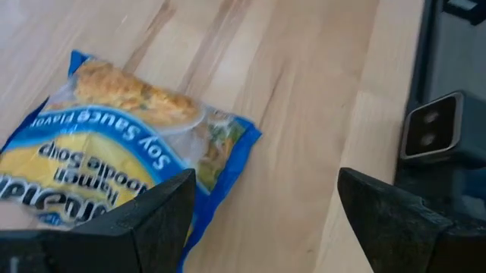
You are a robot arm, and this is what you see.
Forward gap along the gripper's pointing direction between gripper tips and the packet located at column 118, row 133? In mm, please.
28 mm
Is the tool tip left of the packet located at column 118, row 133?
no
